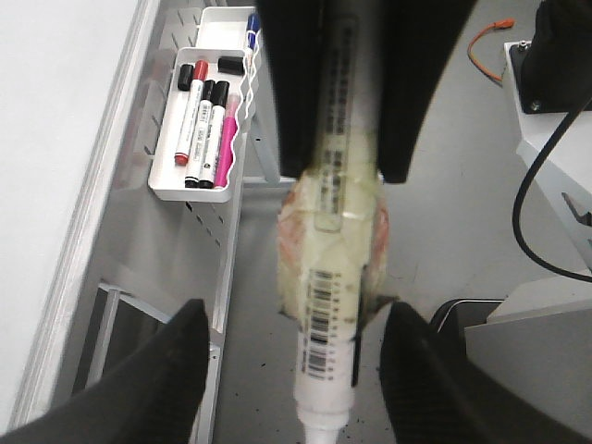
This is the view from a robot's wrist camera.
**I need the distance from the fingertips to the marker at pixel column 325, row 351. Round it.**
2 centimeters

